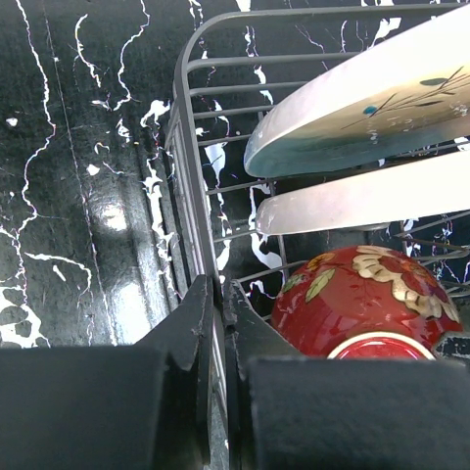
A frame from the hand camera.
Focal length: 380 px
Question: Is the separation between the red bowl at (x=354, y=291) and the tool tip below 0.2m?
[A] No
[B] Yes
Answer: [B]

